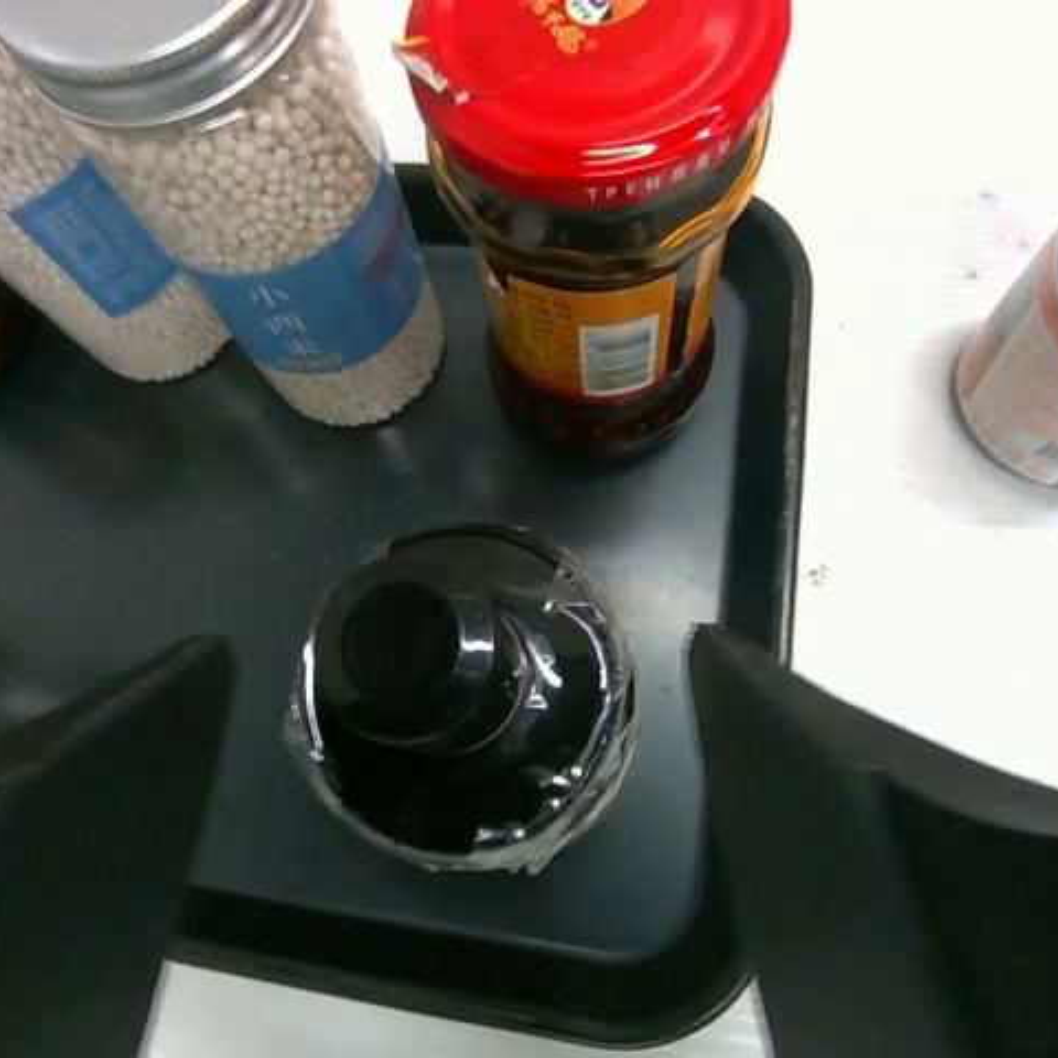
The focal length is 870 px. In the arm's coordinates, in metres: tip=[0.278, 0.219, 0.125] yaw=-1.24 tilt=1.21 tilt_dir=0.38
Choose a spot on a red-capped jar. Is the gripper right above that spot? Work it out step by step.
Red-capped jar: pixel (598, 126)
Spot straight below the gripper: (525, 722)
Offset right in the picture: about 0.031 m
Offset up in the picture: about 0.077 m
Picture right, in the arm's axes = (cos(yaw), sin(yaw)) = (cos(-1.24), sin(-1.24)) = (0.325, -0.946)
Picture up, in the arm's axes = (-sin(yaw), cos(yaw)) = (0.946, 0.325)
Move = offset right * picture right + offset up * picture up = 0.031 * (0.325, -0.946) + 0.077 * (0.946, 0.325) = (0.083, -0.004) m
New position = tip + move = (0.278, 0.219) + (0.083, -0.004) = (0.361, 0.215) m
Distance to move = sqrt(0.083^2 + (-0.004)^2) = 0.083 m
Lined up (within 0.02 m)? 0.083 >= 0.02, so no
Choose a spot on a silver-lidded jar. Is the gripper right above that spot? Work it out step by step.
Silver-lidded jar: pixel (221, 111)
Spot straight below the gripper: (525, 722)
Offset right in the picture: about -0.035 m
Offset up in the picture: about 0.090 m
Picture right, in the arm's axes = (cos(yaw), sin(yaw)) = (cos(-1.24), sin(-1.24)) = (0.325, -0.946)
Picture up, in the arm's axes = (-sin(yaw), cos(yaw)) = (0.946, 0.325)
Move = offset right * picture right + offset up * picture up = -0.035 * (0.325, -0.946) + 0.090 * (0.946, 0.325) = (0.074, 0.062) m
New position = tip + move = (0.278, 0.219) + (0.074, 0.062) = (0.352, 0.281) m
Distance to move = sqrt(0.074^2 + 0.062^2) = 0.097 m
Lined up (within 0.02 m)? 0.097 >= 0.02, so no
